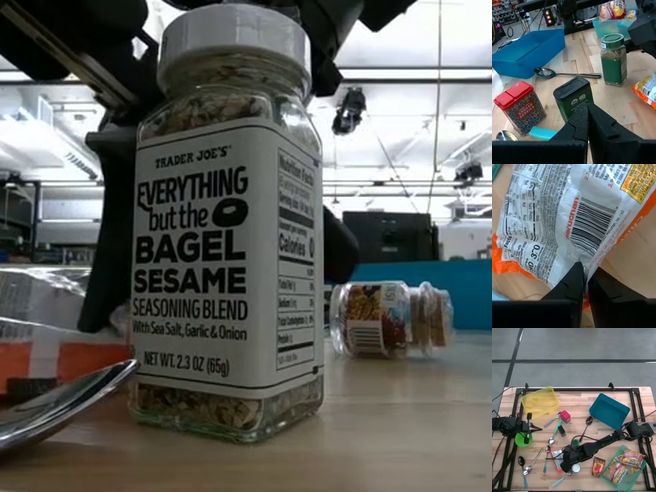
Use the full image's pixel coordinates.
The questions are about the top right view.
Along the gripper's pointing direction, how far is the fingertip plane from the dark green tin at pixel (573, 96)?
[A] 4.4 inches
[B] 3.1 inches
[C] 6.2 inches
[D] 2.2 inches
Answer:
A
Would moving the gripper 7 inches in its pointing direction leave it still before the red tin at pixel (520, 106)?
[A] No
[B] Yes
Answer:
A
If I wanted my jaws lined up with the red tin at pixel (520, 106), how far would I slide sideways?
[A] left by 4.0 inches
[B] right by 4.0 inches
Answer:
A
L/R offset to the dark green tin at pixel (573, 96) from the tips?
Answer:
Left by 0.3 inches.
